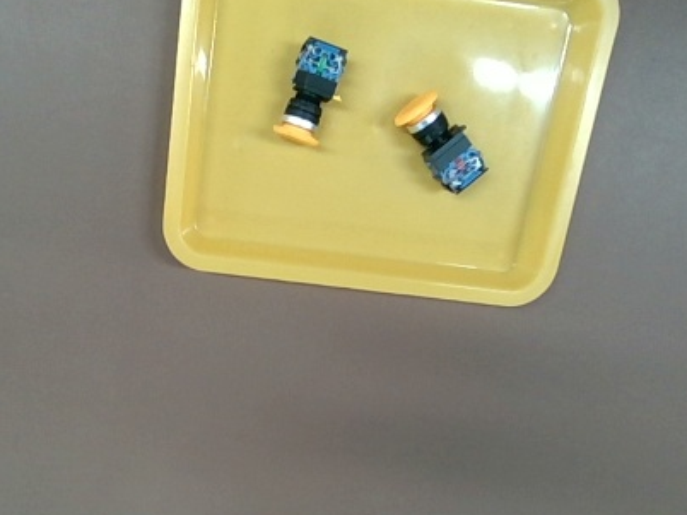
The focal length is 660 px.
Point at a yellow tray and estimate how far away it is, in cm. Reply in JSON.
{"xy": [511, 36], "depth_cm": 53.2}
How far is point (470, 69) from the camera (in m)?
0.538
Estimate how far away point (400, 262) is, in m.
0.581
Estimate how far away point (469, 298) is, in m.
0.567
